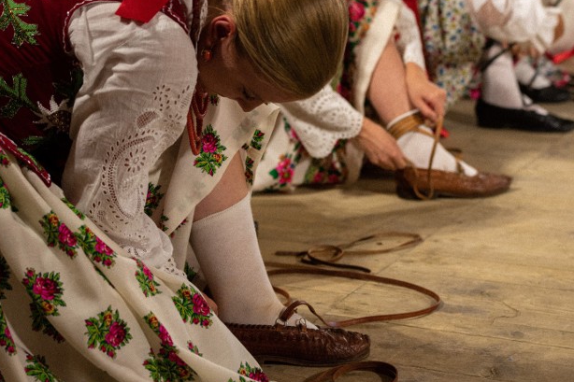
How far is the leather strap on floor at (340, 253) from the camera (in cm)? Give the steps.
Endpoints: (297, 263), (424, 239)
Real size ~ 23.5 cm
Size in pixels = sqrt((424 - 297)**2 + (263 - 239)**2) = 129 px
Focal length ~ 1660 px
Distance from the camera = focal length * real size / size in pixels = 1660 * 23.5 / 129 = 302.4 cm
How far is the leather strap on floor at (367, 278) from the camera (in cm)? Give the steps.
Endpoints: (274, 287), (442, 304)
Real size ~ 29.1 cm
Size in pixels = sqrt((442 - 274)**2 + (304 - 287)**2) = 169 px
Distance from the camera = focal length * real size / size in pixels = 1660 * 29.1 / 169 = 285.8 cm
